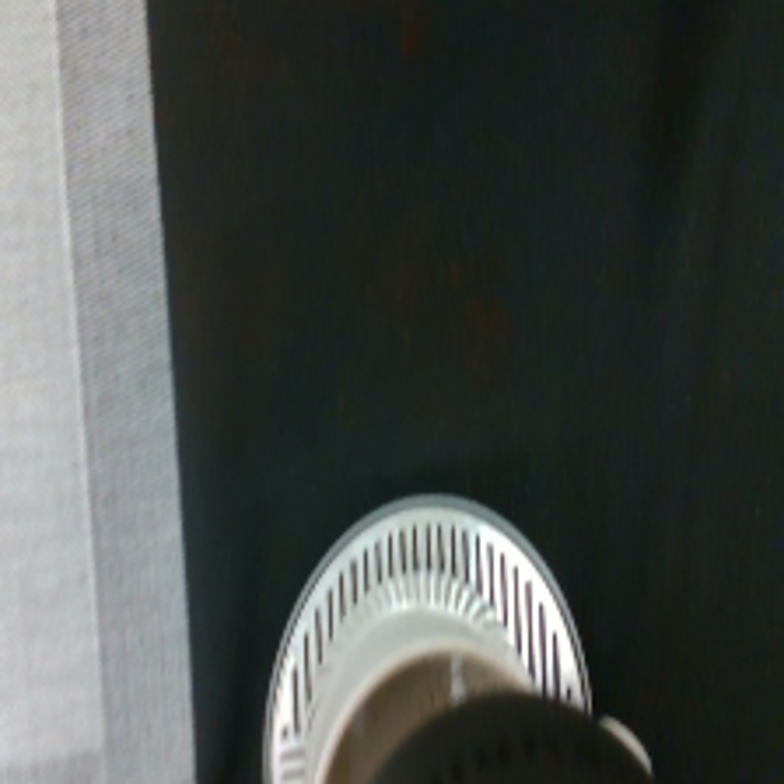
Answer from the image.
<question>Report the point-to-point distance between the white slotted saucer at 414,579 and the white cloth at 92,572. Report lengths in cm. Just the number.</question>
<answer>15.1</answer>
